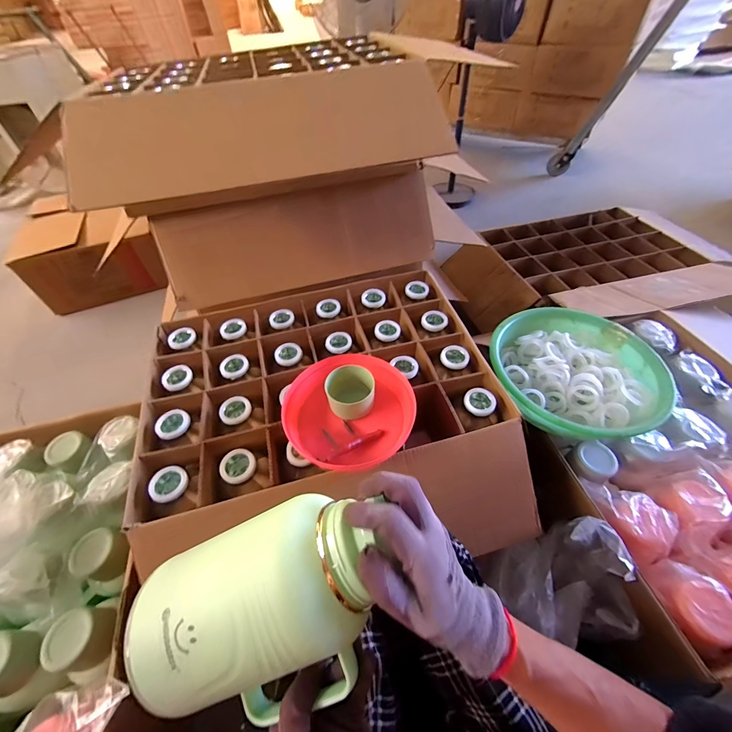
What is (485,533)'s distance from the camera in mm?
596

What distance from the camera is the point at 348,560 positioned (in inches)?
9.96

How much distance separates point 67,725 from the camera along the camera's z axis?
479 mm

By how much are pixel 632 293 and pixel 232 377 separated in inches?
48.15

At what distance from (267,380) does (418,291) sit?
1.423ft

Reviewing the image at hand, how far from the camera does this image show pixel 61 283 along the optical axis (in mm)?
1411

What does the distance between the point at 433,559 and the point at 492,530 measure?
1.394ft

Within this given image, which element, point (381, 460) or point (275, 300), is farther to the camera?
point (275, 300)

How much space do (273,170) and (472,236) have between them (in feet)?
2.227

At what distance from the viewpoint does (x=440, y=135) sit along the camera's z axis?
0.727 m

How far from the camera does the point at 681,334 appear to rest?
3.027 feet

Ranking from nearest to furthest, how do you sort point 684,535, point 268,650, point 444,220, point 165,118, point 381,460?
point 268,650
point 381,460
point 684,535
point 165,118
point 444,220

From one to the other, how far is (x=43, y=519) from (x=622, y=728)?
36.74 inches

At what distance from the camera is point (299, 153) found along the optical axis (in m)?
0.803

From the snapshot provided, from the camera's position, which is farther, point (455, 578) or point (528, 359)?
point (528, 359)

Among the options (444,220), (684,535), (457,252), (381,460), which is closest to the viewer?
(381,460)

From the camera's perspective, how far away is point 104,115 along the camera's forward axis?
63.1 cm

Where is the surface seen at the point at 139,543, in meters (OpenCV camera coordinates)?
(-0.345, 0.270, 0.504)

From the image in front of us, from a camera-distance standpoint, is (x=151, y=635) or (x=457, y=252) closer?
(x=151, y=635)

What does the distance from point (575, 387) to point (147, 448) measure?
0.887 metres

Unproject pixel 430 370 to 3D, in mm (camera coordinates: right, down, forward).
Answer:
(136, 9, 703)

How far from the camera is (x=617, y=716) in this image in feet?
0.841

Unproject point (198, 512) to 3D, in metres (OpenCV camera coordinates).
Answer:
(-0.261, 0.229, 0.518)
